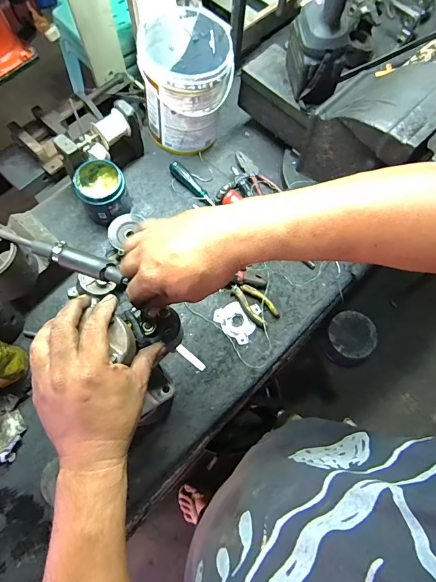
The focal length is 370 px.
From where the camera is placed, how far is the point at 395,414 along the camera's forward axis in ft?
5.161

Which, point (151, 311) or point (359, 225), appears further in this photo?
point (151, 311)

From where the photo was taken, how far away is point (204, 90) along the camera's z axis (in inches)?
27.06

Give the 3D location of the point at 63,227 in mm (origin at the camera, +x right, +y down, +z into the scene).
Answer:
(-319, -130, 772)

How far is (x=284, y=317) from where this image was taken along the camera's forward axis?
73.0 centimetres

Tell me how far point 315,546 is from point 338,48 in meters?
0.688

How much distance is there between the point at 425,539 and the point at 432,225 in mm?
213

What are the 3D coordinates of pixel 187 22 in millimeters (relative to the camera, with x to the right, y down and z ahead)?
(-60, -524, 734)

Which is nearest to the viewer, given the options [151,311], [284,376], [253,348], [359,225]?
[359,225]

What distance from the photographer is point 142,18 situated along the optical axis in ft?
2.593

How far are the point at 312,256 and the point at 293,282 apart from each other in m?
0.422

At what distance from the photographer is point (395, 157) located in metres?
0.563

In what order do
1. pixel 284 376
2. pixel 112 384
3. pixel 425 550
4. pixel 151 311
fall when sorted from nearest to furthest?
pixel 425 550
pixel 112 384
pixel 151 311
pixel 284 376

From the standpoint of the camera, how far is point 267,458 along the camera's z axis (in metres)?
0.428

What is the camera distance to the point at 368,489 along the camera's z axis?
0.888 ft

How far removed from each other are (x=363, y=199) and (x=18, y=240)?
0.437m

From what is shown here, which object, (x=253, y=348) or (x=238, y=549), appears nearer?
(x=238, y=549)

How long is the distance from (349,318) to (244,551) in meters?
1.338

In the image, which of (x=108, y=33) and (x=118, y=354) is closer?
(x=118, y=354)

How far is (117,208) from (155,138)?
0.199 metres

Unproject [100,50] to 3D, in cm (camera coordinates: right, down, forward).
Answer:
(-34.5, -70.9, 111.0)

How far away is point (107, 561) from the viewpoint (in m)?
0.320

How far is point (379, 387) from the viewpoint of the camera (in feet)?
5.297
